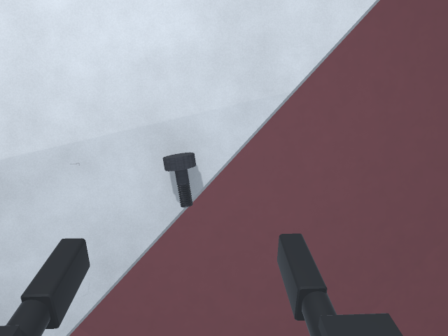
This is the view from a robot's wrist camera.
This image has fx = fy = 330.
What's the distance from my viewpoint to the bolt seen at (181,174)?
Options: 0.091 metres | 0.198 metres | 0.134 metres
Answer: 0.198 metres
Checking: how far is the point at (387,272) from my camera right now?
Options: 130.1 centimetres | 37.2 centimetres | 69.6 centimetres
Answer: 130.1 centimetres
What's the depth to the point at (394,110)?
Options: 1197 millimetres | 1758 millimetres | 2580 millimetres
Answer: 1197 millimetres
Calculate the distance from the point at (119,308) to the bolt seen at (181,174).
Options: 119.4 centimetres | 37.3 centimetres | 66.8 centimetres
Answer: 119.4 centimetres
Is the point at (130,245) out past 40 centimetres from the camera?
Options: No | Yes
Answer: No
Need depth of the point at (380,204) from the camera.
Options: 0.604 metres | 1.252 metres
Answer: 1.252 metres
